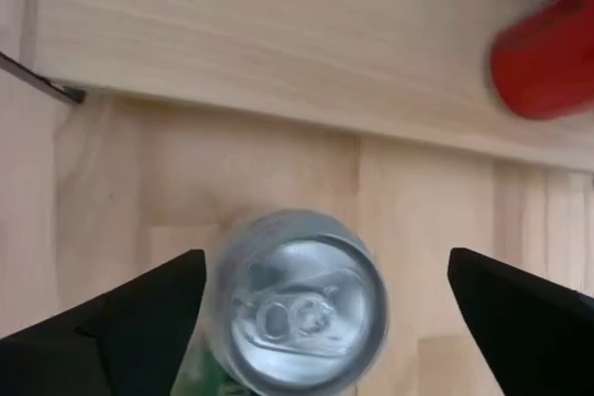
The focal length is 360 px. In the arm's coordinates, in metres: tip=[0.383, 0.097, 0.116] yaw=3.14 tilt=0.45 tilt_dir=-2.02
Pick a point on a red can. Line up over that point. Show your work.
Red can: pixel (572, 56)
Where the gripper would land: (332, 260)
Offset right in the image ≈ 0.127 m
Offset up in the image ≈ 0.088 m
Image right, in the arm's axes = (cos(yaw), sin(yaw)) = (cos(3.14), sin(3.14)) = (-1.000, 0.002)
Image up, in the arm's axes = (-sin(yaw), cos(yaw)) = (-0.002, -1.000)
Move = offset right × image right + offset up × image up = 0.127 × (-1.000, 0.002) + 0.088 × (-0.002, -1.000) = (-0.127, -0.088) m
New position = tip + move = (0.383, 0.097) + (-0.127, -0.088) = (0.256, 0.009) m
Length of the move = √((-0.127)² + (-0.088)²) = 0.155 m
Lined up already (within 0.02 m)? 0.155 ≥ 0.02, so no
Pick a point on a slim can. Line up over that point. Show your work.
Slim can: pixel (296, 303)
Where the gripper would land: (332, 260)
Offset right in the image ≈ -0.012 m
Offset up in the image ≈ -0.012 m
Image right, in the arm's axes = (cos(yaw), sin(yaw)) = (cos(3.14), sin(3.14)) = (-1.000, 0.002)
Image up, in the arm's axes = (-sin(yaw), cos(yaw)) = (-0.002, -1.000)
Move = offset right × image right + offset up × image up = -0.012 × (-1.000, 0.002) + (-0.012) × (-0.002, -1.000) = (0.012, 0.012) m
New position = tip + move = (0.383, 0.097) + (0.012, 0.012) = (0.395, 0.109) m
Length of the move = √(0.012² + 0.012²) = 0.017 m
Lined up already (within 0.02 m)? 0.017 < 0.02, so yes
